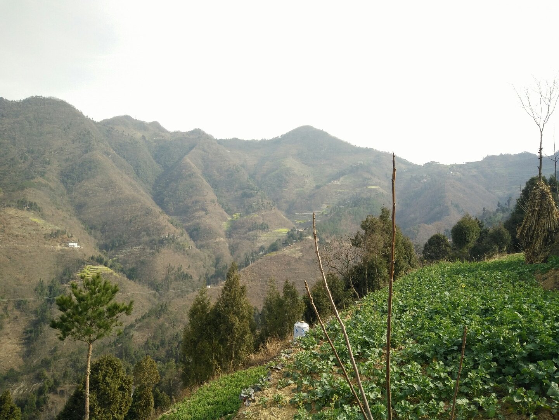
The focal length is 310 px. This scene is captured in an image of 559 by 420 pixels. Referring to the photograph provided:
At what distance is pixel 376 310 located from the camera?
929 centimetres

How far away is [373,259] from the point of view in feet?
66.6

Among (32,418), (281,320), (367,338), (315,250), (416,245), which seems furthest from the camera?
(416,245)

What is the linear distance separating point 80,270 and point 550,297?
90360 millimetres

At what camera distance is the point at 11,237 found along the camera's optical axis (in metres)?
76.8

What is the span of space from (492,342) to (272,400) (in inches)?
144

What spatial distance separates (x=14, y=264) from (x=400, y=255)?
8716cm

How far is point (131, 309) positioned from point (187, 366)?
4.75 meters

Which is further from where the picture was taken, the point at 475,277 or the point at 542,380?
the point at 475,277

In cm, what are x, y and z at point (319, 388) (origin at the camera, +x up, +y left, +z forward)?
(-284, -64, 486)

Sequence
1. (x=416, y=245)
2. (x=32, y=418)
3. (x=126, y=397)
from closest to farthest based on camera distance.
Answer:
(x=126, y=397), (x=32, y=418), (x=416, y=245)

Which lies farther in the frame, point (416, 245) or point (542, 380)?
point (416, 245)

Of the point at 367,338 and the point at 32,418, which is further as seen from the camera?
the point at 32,418

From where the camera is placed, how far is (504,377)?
4055mm

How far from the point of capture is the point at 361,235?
849 inches

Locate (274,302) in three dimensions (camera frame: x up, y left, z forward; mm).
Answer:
(-6823, 400, 22484)

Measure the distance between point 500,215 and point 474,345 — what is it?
8550 cm

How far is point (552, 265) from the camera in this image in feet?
34.5

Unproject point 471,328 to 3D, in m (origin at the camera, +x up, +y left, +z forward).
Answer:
(-1.96, -3.18, 5.07)

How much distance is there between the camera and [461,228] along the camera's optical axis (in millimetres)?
26656

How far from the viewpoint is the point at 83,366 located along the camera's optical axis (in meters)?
50.6

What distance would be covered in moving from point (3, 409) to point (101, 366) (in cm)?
739

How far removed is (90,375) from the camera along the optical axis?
1563 centimetres
